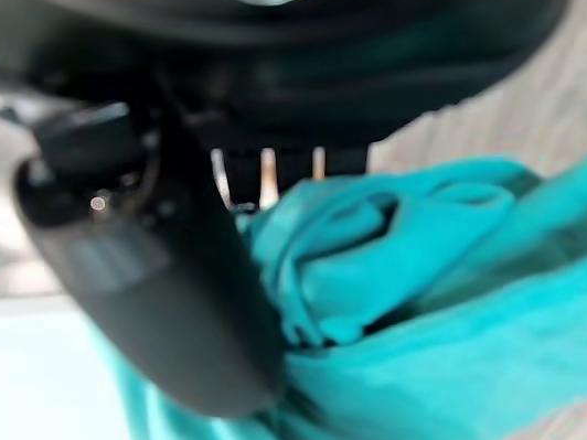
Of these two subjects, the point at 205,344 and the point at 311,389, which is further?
the point at 311,389

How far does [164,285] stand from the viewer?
0.065 m

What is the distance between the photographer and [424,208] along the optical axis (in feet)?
0.327

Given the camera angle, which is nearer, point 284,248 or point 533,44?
point 533,44

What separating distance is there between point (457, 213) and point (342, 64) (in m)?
0.069

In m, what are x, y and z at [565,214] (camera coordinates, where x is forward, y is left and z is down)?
(0.096, -0.077, -0.002)

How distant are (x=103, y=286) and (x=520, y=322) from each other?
3.86 inches

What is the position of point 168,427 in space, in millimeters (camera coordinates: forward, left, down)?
(91, 35, 58)

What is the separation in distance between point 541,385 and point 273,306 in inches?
3.09

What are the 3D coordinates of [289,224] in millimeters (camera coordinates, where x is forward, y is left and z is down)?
(96, 1, 1)

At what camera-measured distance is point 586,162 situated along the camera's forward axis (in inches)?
3.91

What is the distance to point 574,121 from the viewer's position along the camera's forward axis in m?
0.673

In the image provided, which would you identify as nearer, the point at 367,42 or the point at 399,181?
the point at 367,42

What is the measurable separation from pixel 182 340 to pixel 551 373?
3.86 inches

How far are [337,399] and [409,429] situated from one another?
24 millimetres

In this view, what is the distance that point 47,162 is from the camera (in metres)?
0.057

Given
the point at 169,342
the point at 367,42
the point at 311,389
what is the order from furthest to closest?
the point at 311,389, the point at 169,342, the point at 367,42

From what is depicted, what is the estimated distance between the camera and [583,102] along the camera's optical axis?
25.80 inches

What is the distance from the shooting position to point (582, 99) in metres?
0.657

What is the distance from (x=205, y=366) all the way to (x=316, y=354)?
0.102ft

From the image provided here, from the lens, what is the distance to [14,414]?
35.87 inches

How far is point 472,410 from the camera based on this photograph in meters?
0.095

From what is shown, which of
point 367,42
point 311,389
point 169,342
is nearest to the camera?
point 367,42
